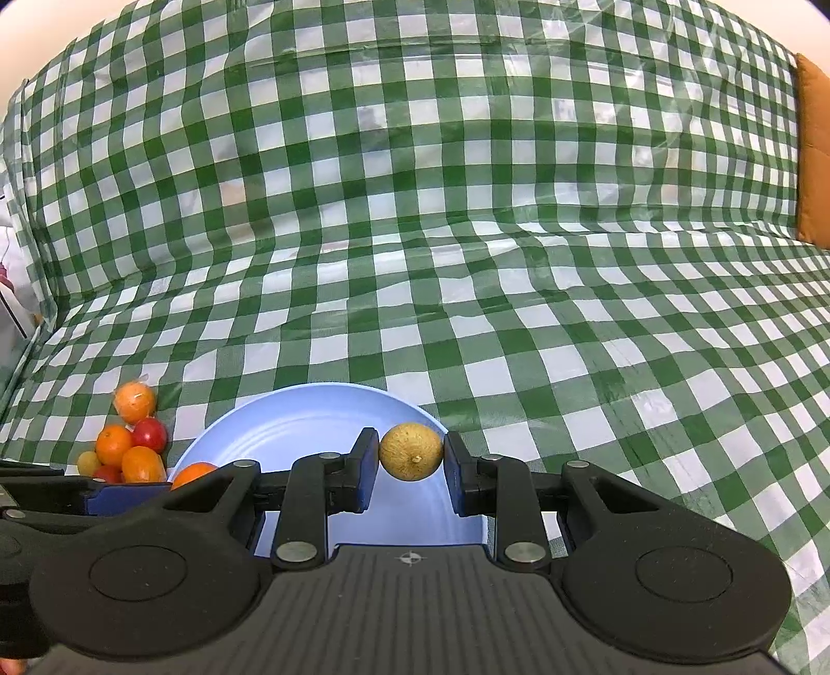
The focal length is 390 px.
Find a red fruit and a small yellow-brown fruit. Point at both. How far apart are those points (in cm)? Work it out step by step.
Red fruit: pixel (151, 434), depth ≈ 25.0 cm
Small yellow-brown fruit: pixel (410, 446), depth ≈ 13.2 cm
Gap in the image plane ≈ 20.8 cm
Depth gap = 25.0 - 13.2 = 11.8 cm
Straight-line distance = sqrt(gap in the image plane^2 + depth gap^2) = sqrt(20.8^2 + 11.8^2) = 23.9 cm
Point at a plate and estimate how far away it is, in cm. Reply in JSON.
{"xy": [286, 425], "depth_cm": 25.8}
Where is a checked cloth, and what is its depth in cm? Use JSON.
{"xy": [525, 219], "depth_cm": 46.9}
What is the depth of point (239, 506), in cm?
7.2
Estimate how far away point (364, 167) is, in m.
0.426
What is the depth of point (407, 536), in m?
0.204
